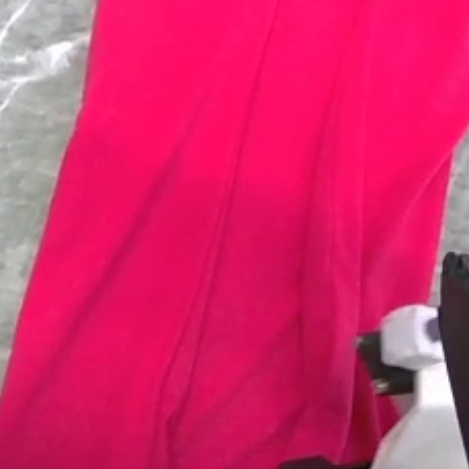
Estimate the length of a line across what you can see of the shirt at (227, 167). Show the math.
Real span ≈ 21.0 cm
Opposite edges: (72, 135), (442, 213)
Apparent span = √((442 - 72)² + (213 - 135)²) = 378 px
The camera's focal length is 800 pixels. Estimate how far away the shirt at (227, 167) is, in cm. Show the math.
Distance = focal length · real span / apparent span = 800 · 21.0 / 378 = 44.4 cm
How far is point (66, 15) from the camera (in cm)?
40.3
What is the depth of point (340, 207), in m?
0.43
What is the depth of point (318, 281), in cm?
42.0
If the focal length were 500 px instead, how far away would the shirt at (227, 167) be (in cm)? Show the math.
Distance = focal length · real span / apparent span = 500 · 21.0 / 378 = 27.8 cm
